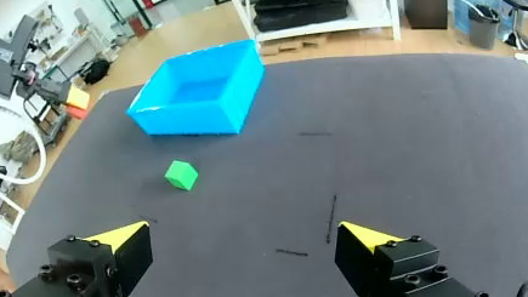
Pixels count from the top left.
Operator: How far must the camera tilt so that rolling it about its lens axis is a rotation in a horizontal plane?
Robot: 43°.
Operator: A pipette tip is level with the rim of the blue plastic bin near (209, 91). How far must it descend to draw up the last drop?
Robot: 7.1 centimetres.
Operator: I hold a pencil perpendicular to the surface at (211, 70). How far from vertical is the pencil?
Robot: 86°.
